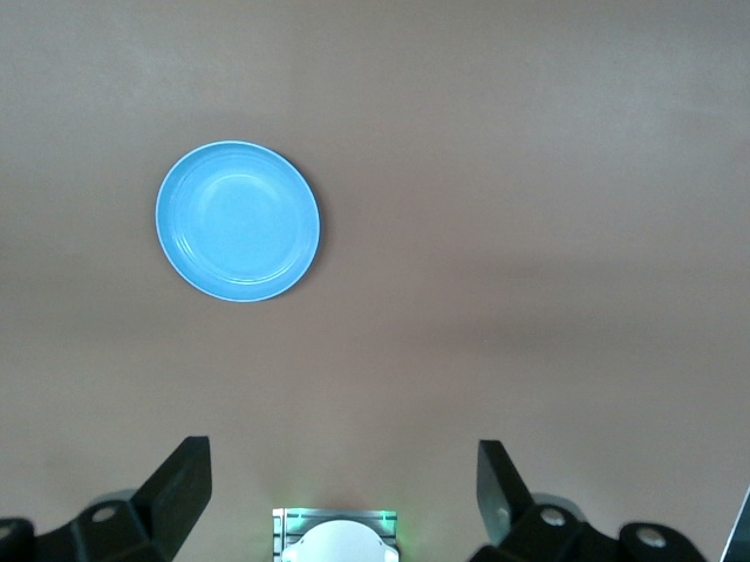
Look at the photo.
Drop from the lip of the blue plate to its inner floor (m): 0.015
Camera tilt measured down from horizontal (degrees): 74
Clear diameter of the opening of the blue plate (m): 0.186
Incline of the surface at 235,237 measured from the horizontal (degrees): 2
